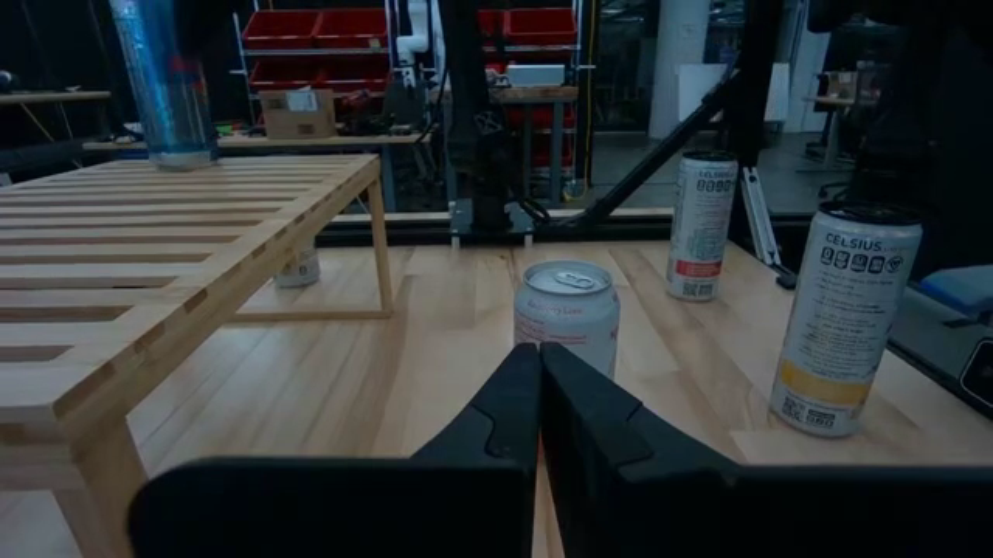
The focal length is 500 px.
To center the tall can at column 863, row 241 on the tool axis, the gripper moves 20.4 cm to the right and 2.1 cm down.
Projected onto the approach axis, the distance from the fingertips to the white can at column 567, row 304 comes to 16.7 cm.
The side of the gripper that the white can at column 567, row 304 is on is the right.
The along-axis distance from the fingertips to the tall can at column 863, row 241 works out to 18.9 cm.
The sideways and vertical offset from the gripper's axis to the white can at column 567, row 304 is 2.7 cm to the right and 5.2 cm down.
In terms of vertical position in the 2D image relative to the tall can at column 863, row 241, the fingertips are further down.
